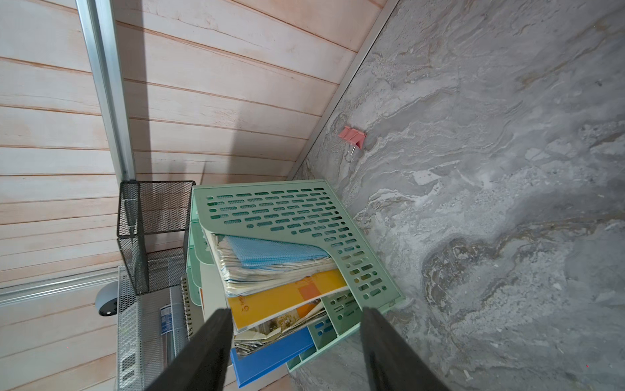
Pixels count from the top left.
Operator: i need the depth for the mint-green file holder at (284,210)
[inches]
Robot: 14.9
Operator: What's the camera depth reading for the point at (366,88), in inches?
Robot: 15.6
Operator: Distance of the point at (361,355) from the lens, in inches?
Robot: 17.6
